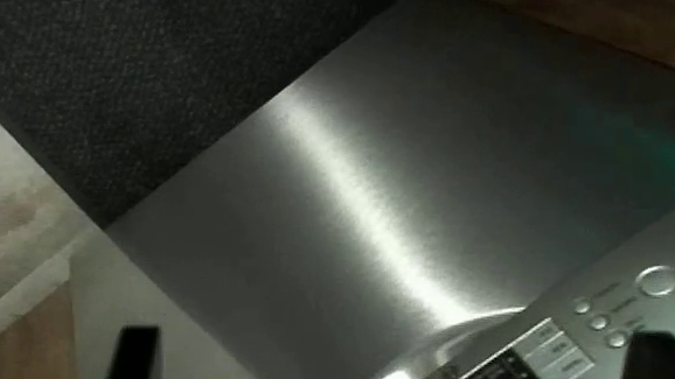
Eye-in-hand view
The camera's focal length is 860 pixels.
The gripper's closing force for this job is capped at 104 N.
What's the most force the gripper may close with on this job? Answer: 104 N
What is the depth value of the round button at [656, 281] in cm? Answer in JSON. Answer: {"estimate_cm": 53.0}
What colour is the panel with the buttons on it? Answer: Silvery grey
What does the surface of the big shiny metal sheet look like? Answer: It has a fine brushed-metal finish with a bright streak of reflected light across it.
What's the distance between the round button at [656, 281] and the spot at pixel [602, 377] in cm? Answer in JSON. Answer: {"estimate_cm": 7.1}
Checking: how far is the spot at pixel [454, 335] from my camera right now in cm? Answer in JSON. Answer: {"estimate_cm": 59.5}
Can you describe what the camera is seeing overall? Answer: A smooth metal surface fills most of the view, with part of a control panel at the lower right. A dark, rough-textured area is at the upper left, and some brown, wood-like patches show at the edges. Two dark gripper tips poke in at the bottom.
